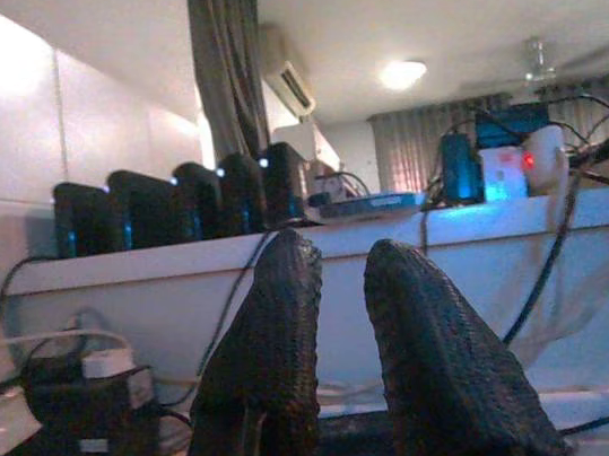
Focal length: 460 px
| measured distance the surface at (388, 361) to the surface at (444, 167) | 49.4 cm |
| lens-to-surface at (137, 279) distance | 54.2 cm |
| the surface at (54, 253) distance from viewpoint | 66.8 cm |
